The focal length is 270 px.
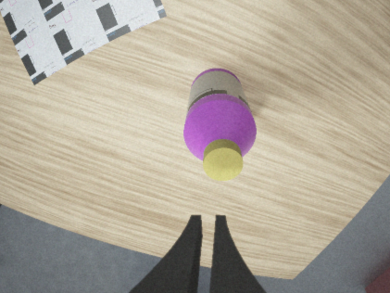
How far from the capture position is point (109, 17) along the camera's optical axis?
11.17 inches

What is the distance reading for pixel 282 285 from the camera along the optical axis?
1746mm

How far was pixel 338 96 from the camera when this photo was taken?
1.054 ft

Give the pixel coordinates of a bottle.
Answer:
(219, 124)

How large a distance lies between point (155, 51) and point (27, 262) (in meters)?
2.210

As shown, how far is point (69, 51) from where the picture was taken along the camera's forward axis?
0.305 metres

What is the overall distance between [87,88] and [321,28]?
307mm

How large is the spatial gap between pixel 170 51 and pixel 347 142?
287 millimetres

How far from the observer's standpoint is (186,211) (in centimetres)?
43.7

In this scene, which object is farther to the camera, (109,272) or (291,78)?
(109,272)

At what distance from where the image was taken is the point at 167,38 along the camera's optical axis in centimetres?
29.7

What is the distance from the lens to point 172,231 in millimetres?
466

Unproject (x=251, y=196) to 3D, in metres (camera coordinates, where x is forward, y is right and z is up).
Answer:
(0.418, 0.091, -0.082)

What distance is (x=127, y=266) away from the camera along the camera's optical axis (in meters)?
1.634

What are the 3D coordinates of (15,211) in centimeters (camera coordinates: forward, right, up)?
(141.9, -117.6, -39.0)

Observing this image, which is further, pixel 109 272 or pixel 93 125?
pixel 109 272

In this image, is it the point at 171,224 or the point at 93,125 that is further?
the point at 171,224

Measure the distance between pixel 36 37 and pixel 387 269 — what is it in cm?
265.9
